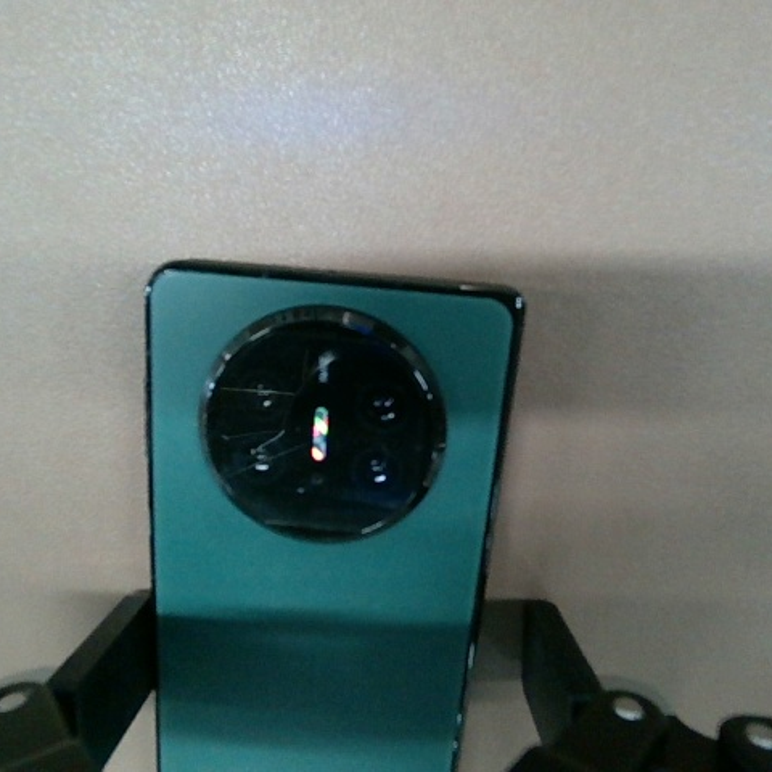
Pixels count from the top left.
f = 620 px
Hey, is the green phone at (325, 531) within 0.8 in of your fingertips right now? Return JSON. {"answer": false}
